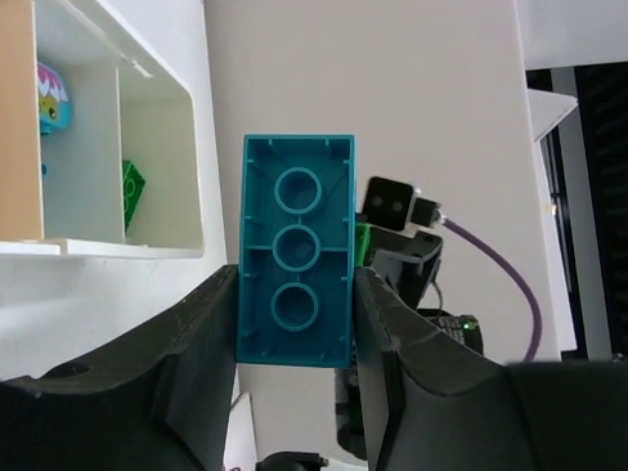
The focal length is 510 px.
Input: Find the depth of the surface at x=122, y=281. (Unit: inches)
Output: About 18.3 inches.
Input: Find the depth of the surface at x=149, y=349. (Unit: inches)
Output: About 3.4 inches.
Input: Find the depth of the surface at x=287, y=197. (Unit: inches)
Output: About 5.8 inches.
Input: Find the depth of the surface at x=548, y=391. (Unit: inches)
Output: About 1.3 inches.
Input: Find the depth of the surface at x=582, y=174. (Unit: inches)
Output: About 156.1 inches.
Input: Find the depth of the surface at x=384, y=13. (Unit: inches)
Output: About 33.9 inches.
